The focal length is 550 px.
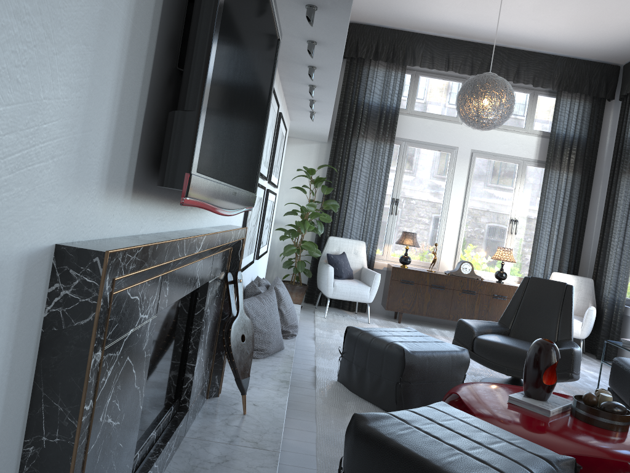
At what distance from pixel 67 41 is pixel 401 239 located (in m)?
5.46

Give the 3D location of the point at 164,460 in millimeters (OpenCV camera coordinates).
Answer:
(-465, 759, 1685)

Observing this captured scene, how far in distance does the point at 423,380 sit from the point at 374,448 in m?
1.40

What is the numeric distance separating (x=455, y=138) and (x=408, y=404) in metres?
4.09

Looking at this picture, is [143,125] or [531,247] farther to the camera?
[531,247]

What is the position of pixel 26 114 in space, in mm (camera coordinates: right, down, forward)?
(-356, -124, 673)

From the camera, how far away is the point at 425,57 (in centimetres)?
626

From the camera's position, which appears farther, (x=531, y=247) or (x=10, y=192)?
(x=531, y=247)

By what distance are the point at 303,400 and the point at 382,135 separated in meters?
3.93

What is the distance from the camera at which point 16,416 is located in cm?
77

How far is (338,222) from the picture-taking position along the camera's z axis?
633 centimetres

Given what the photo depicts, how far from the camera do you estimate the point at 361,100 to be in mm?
6297

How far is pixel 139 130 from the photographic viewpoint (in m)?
1.09

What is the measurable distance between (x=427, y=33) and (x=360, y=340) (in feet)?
14.0

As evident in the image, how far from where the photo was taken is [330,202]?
19.3ft

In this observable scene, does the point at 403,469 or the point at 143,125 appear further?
the point at 403,469

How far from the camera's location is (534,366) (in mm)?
2535

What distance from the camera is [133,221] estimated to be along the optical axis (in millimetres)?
1140

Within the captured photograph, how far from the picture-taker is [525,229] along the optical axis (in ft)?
21.2

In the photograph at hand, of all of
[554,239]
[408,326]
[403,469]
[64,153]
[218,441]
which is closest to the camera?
[64,153]

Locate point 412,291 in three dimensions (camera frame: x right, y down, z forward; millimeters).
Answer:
(1062, 831, 5935)

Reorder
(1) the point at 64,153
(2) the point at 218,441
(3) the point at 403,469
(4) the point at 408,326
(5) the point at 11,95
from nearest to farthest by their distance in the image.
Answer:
(5) the point at 11,95 → (1) the point at 64,153 → (3) the point at 403,469 → (2) the point at 218,441 → (4) the point at 408,326

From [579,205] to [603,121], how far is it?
1.06 metres
